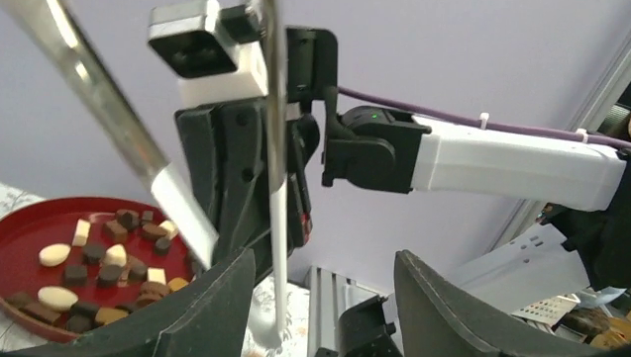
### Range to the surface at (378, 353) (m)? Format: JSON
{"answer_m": 0.418}

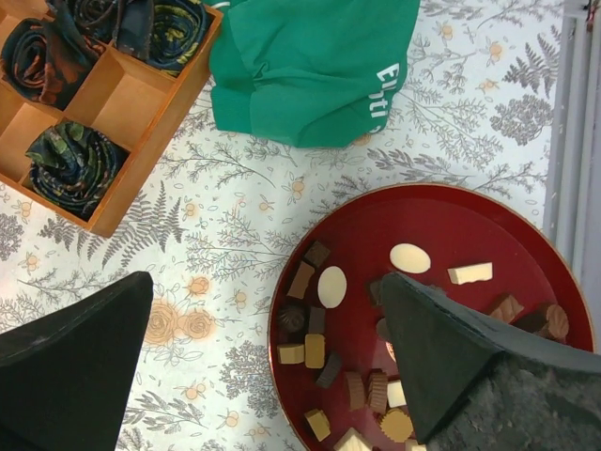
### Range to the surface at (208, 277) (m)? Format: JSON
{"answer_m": 0.413}

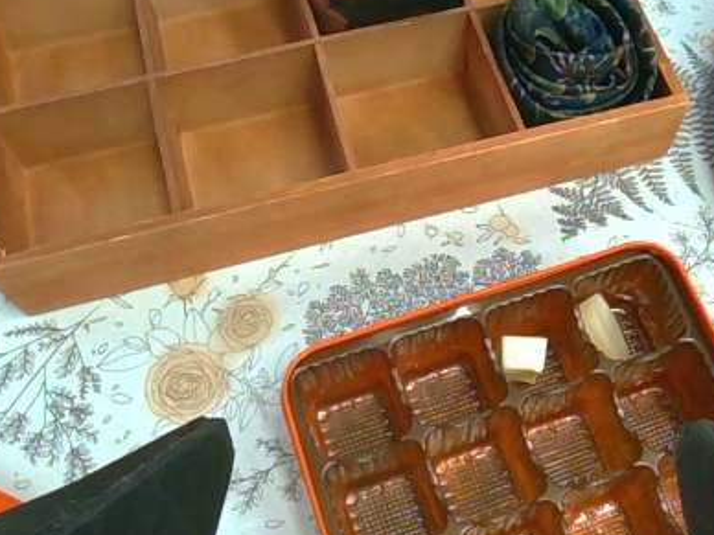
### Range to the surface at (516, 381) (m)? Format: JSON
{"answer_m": 0.354}

